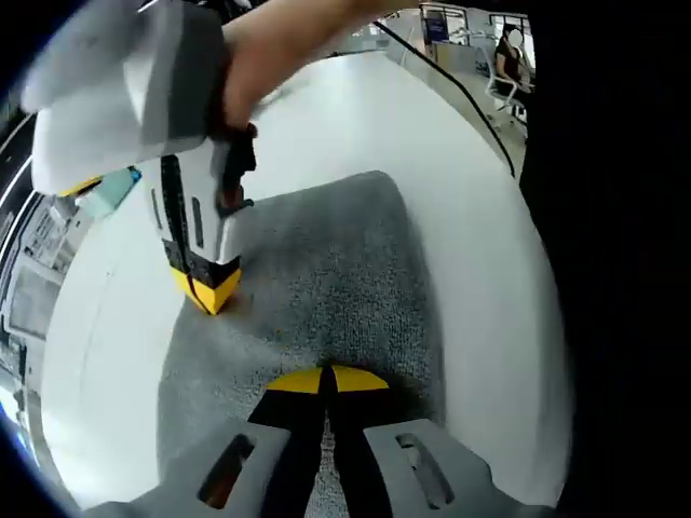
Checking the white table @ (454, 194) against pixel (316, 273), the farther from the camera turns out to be the white table @ (454, 194).
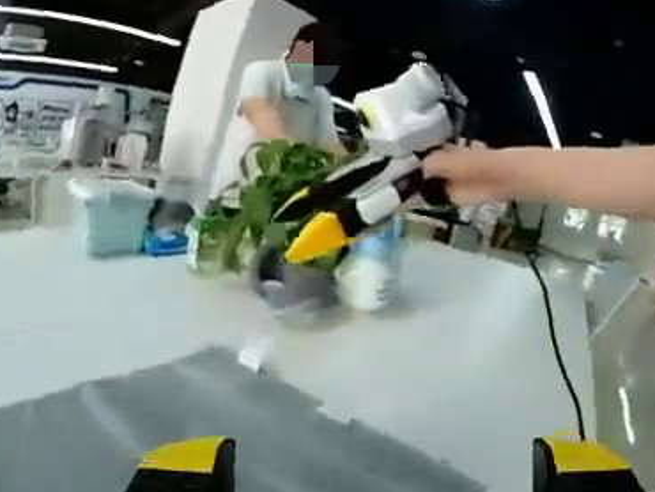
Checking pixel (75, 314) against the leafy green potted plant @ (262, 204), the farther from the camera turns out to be the leafy green potted plant @ (262, 204).
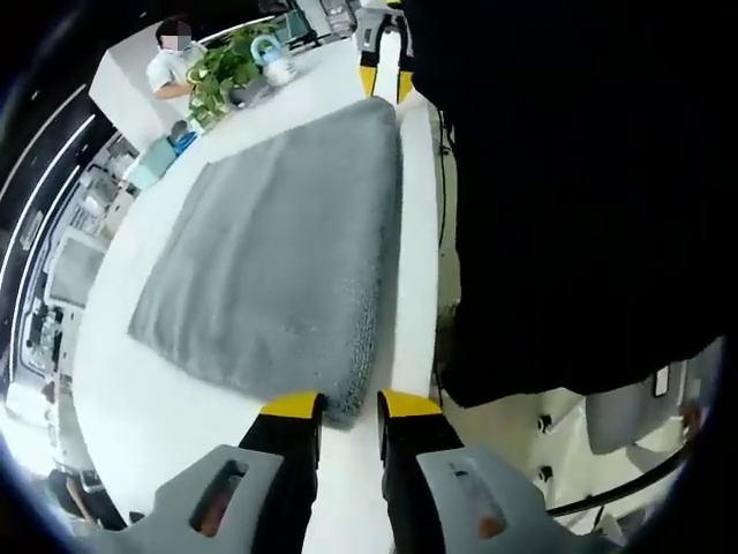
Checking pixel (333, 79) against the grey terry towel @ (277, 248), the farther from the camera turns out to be pixel (333, 79).
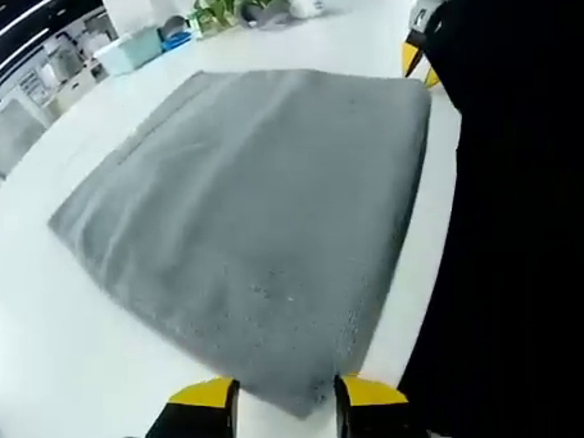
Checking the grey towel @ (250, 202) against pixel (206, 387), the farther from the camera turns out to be the grey towel @ (250, 202).
